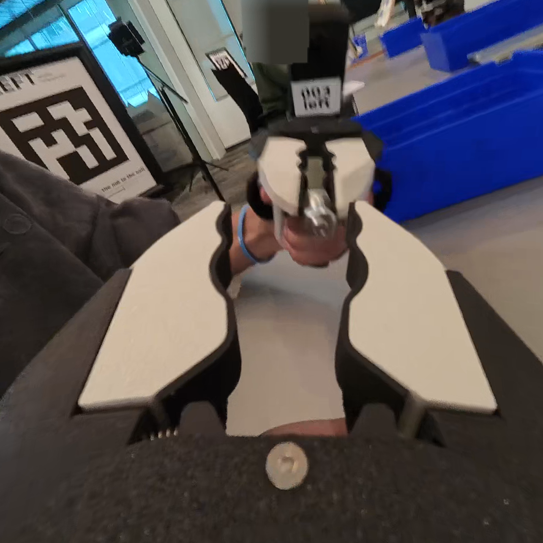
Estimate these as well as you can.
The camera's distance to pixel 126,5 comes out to 4042 millimetres.
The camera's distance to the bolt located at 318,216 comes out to 151 millimetres.
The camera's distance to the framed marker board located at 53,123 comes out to 575 millimetres.
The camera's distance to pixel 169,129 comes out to 4507 millimetres.
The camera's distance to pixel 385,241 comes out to 100 millimetres.
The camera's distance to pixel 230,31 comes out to 4385 millimetres.
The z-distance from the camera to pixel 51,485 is 57 millimetres.
